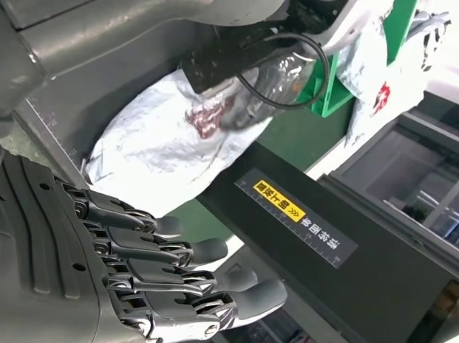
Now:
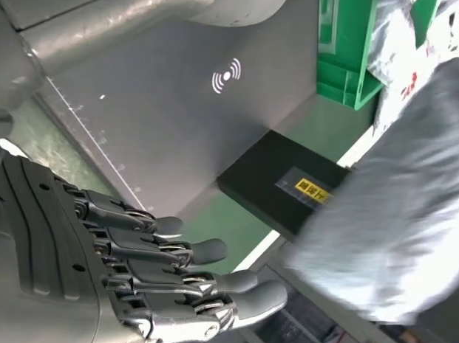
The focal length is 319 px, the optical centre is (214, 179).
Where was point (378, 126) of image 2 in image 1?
[350, 137]
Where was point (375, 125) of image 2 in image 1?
[347, 136]
